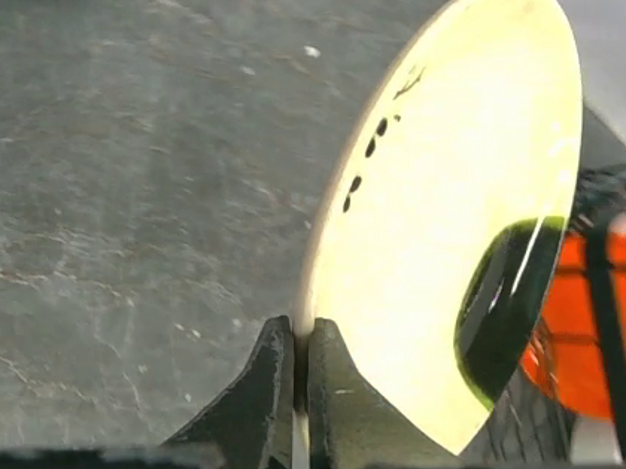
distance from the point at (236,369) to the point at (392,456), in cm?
28.4 centimetres
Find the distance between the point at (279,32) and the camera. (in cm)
39.6 centimetres
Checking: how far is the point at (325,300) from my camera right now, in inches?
6.1 inches
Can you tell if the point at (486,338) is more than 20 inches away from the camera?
no
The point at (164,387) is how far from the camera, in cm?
32.1 centimetres
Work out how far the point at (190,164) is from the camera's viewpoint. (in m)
0.344 metres
